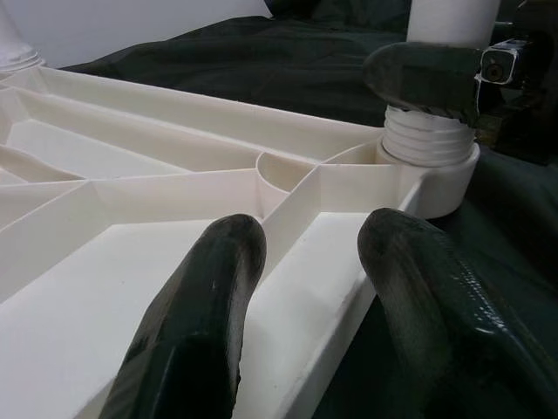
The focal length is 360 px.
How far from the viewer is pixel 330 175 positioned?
0.18 metres

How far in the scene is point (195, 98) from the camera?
24.2 cm

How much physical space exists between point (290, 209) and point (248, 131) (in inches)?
3.39

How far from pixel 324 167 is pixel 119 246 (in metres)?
0.11

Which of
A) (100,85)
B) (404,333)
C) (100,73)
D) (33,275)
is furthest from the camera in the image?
(100,73)

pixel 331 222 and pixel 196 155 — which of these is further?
pixel 196 155

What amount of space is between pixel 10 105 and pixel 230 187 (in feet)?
0.84

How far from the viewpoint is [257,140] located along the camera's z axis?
0.23 m

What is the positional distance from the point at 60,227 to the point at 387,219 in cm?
16.0

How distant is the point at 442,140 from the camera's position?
6.32 inches

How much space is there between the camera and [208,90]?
356mm

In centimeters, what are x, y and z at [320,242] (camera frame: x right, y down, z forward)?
(1.9, 1.6, 16.9)

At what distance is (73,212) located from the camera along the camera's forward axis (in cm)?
17.9

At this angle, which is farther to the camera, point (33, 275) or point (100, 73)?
point (100, 73)

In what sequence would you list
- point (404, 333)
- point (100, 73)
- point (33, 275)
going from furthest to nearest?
1. point (100, 73)
2. point (33, 275)
3. point (404, 333)

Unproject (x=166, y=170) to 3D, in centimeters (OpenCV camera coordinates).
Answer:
(-7.8, -2.6, 24.0)

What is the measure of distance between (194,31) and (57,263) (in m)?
0.47

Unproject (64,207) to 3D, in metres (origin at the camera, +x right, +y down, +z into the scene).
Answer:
(-0.109, -0.001, 0.178)

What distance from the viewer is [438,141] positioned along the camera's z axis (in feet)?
0.53

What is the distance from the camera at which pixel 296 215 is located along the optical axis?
174mm

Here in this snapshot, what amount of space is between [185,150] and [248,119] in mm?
51

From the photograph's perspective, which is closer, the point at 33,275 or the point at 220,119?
the point at 33,275

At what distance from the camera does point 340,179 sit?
18.4 centimetres
